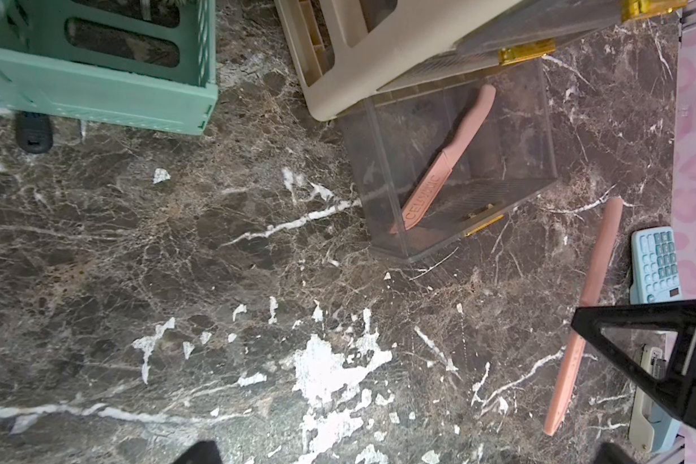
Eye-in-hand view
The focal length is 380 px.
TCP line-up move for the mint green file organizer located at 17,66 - Left by 16 centimeters, then up by 8 centimeters.
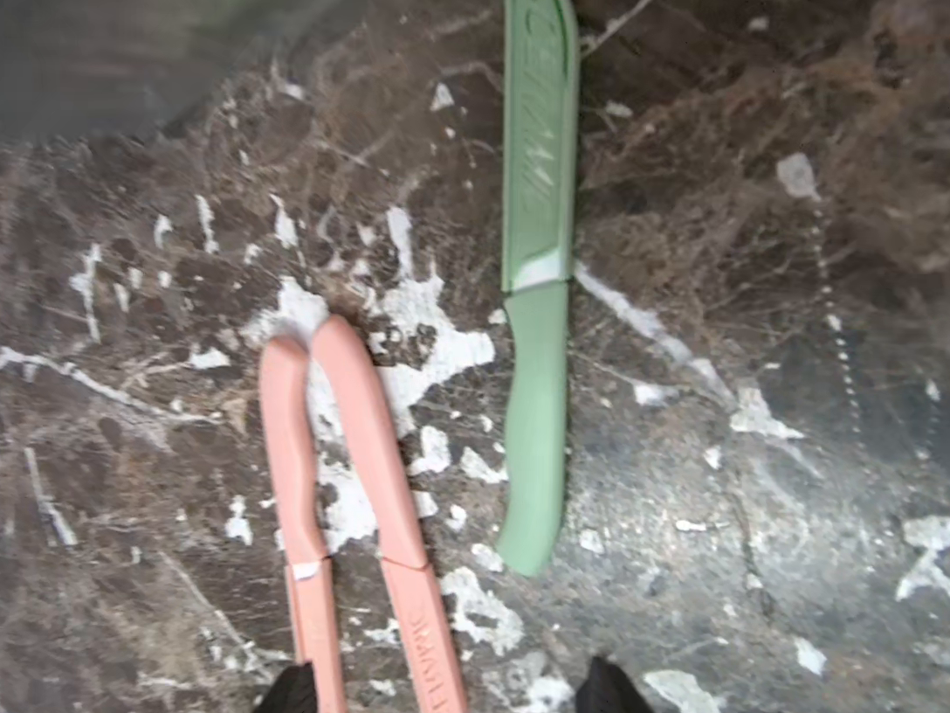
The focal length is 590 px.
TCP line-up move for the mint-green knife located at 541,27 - Right by 2 centimeters, then up by 9 centimeters.
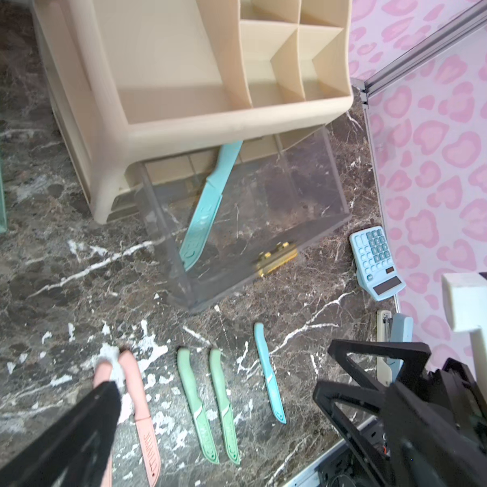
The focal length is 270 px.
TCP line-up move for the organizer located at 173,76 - Left by 5 centimeters, then up by 10 centimeters.
